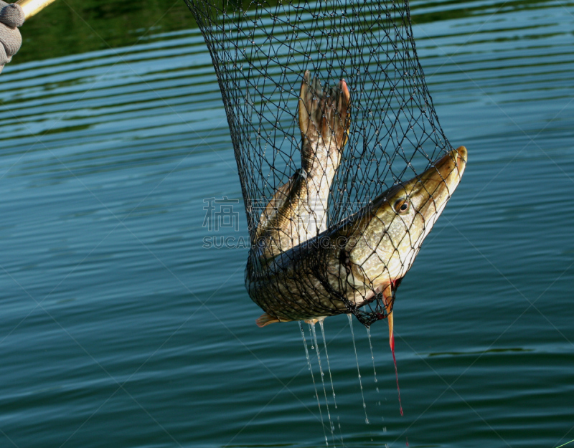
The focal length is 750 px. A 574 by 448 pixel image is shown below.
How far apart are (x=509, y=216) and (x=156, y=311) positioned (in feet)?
13.8

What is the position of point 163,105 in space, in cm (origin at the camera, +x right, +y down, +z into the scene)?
(-243, -235, 1478)

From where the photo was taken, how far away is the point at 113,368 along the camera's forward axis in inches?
278

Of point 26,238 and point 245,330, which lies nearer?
point 245,330

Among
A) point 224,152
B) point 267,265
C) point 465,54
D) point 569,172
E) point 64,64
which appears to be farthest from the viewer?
point 64,64

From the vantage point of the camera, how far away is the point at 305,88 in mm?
4391

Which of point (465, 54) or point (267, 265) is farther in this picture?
point (465, 54)

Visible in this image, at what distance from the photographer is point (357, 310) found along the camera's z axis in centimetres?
402

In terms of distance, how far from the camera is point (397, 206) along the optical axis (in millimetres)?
3779

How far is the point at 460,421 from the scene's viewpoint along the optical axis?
5727 mm

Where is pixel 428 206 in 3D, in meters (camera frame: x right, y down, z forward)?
(0.72, -0.09, 3.78)

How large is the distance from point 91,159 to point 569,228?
7953mm

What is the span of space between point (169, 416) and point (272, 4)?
1226cm

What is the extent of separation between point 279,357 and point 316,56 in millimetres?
8352

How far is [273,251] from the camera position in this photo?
4.38 meters

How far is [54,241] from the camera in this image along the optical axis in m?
10.0

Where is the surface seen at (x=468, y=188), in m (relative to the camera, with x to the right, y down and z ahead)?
(2.36, -0.46, 9.70)

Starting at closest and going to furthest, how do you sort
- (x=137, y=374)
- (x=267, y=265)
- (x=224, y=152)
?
1. (x=267, y=265)
2. (x=137, y=374)
3. (x=224, y=152)

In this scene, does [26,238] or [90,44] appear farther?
[90,44]

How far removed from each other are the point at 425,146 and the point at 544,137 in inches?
65.9

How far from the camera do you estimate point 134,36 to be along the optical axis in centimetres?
1898

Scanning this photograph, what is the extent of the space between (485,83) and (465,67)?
3.48 feet

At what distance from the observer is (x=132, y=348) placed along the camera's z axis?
7.33 metres
